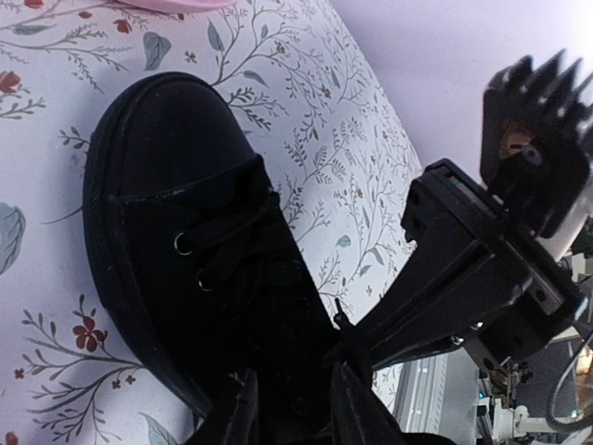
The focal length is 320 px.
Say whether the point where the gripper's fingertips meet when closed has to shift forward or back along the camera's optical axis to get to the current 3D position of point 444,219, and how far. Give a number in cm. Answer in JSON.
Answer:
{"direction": "forward", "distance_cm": 2.8}

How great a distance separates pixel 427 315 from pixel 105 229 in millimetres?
118

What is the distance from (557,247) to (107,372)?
0.189m

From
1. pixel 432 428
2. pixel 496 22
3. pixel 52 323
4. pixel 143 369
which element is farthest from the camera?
pixel 496 22

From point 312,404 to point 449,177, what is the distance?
0.116 m

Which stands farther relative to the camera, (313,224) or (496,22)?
(496,22)

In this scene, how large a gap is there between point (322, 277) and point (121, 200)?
0.164m

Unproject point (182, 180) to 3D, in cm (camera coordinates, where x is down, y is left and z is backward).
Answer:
(-1.3, 3.9, -10.6)

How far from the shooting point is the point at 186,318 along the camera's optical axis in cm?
10.1

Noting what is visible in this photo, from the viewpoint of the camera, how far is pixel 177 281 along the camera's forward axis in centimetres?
10.1

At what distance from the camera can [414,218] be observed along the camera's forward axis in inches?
6.27

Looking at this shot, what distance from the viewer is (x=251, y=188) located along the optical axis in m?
0.126

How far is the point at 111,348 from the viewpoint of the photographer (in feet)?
0.337

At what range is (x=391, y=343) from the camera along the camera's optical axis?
108 millimetres

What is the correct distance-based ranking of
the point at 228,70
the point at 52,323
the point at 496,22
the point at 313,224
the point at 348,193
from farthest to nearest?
1. the point at 496,22
2. the point at 348,193
3. the point at 313,224
4. the point at 228,70
5. the point at 52,323

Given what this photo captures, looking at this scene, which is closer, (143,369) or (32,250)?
(32,250)

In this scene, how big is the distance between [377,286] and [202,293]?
0.737 ft

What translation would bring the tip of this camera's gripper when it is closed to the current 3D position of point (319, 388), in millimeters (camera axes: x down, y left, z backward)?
(15, -10, -17)

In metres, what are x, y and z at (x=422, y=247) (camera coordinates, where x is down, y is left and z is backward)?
(0.012, -0.052, -0.120)

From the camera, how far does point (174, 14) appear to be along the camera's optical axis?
0.569ft

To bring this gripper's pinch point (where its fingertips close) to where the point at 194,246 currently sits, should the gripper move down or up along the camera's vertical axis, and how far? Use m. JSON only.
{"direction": "up", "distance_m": 0.042}

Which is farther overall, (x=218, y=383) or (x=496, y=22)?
(x=496, y=22)

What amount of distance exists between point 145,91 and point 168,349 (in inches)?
3.68

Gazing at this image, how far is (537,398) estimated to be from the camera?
223.8 cm

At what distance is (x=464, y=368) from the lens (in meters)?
0.550

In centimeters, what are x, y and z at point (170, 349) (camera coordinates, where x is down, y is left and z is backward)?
(4.5, 4.2, -9.7)

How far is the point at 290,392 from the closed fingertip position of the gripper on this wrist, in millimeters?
24
